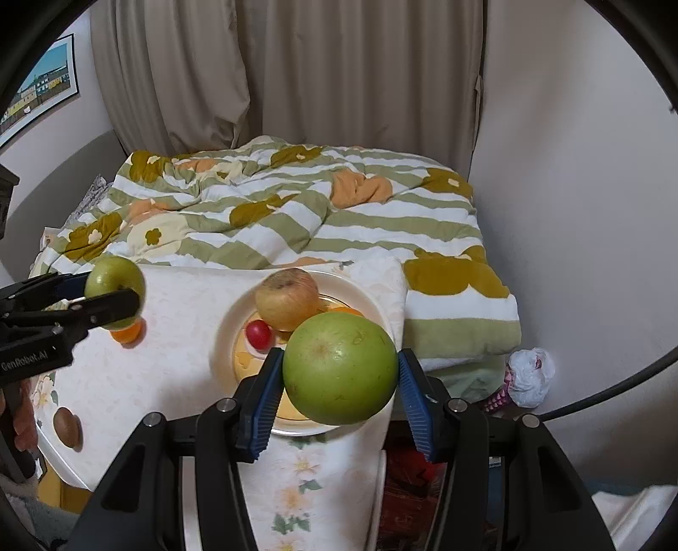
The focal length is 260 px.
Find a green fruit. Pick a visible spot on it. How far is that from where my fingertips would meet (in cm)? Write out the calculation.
Where the fingertips would meet: at (341, 361), depth ≈ 12.9 cm
Green fruit: at (340, 360), depth ≈ 9.4 cm
Ahead = object depth - fingertip depth = 9.4 - 12.9 = -3.5 cm
Right of the fingertips ≈ -0.1 cm
Down from the fingertips ≈ -1.0 cm
Straight-line distance = √(ahead² + right² + down²) = √((-3.5)² + (-0.1)² + (-1.0)²) = 3.6 cm
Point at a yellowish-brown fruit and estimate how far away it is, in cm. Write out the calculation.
Pixel: (286, 299)
Edge pixels: (261, 317), (313, 280)
Span in the image = √((313 - 261)² + (317 - 280)²) = 64 px
Actual span ≈ 7.0 cm
Depth = focal length × actual span / span in the image = 260 × 7.0 / 64 = 28.4 cm
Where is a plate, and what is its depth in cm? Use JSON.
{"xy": [337, 288], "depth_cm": 32.3}
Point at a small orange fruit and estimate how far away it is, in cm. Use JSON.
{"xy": [128, 335], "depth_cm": 27.5}
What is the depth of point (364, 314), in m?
0.302
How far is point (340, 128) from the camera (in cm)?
116.7
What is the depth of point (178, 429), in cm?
6.3
